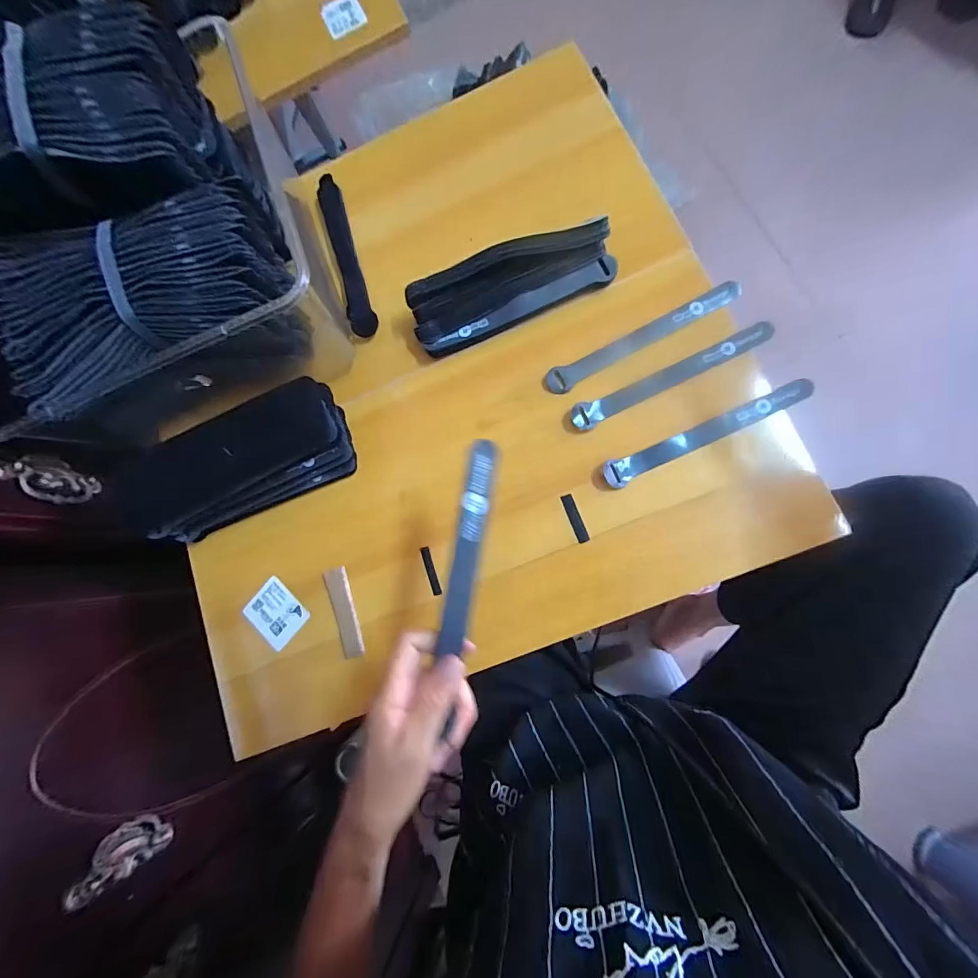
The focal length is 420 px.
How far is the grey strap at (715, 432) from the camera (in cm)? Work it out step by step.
Opposite edges: (602, 480), (814, 389)
Actual size ≈ 20.9 cm
Apparent size = √((814 - 602)² + (480 - 389)²) = 231 px
Depth = focal length · actual size / apparent size = 420 · 20.9 / 231 = 38.0 cm
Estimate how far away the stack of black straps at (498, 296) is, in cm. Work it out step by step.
Opposite edges: (414, 321), (609, 233)
Actual size ≈ 20.9 cm
Apparent size = √((609 - 414)² + (321 - 233)²) = 214 px
Depth = focal length · actual size / apparent size = 420 · 20.9 / 214 = 41.0 cm
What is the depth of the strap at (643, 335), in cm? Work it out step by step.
Opposite edges: (544, 388), (740, 290)
Actual size ≈ 21.2 cm
Apparent size = √((740 - 544)² + (388 - 290)²) = 219 px
Depth = focal length · actual size / apparent size = 420 · 21.2 / 219 = 40.7 cm
